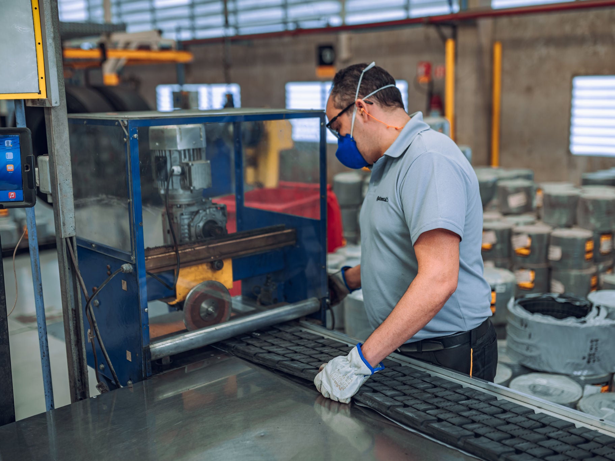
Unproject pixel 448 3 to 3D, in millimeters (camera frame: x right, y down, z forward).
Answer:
(2009, -3247, 8724)

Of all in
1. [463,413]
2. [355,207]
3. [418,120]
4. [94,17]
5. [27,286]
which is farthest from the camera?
[94,17]

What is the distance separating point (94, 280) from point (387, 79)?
136 cm

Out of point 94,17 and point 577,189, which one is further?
point 94,17

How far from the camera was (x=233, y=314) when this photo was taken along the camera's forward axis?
2.87 metres

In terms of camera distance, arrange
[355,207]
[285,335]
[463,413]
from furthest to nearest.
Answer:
[355,207] > [285,335] > [463,413]

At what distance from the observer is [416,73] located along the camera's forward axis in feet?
29.9

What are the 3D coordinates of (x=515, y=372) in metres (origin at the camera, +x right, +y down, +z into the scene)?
(1.15, 0.78, 3.36)

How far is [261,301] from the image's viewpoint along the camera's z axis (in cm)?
291

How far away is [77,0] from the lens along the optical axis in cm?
1552

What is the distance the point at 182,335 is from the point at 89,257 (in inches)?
21.1

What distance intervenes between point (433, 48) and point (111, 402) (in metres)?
8.02

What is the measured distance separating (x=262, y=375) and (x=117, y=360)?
0.62 m

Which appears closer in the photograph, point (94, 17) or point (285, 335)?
point (285, 335)

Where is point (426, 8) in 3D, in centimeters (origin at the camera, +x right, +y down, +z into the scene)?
(176, -328, 903)

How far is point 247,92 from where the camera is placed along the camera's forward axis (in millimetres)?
11683

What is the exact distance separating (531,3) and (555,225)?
392 centimetres

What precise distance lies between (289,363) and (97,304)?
0.84m

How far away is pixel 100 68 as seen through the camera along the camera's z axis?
40.1ft

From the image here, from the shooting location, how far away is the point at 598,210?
189 inches

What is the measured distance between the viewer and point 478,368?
2.15 m

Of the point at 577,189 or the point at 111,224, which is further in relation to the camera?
the point at 577,189

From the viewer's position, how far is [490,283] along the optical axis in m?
3.91
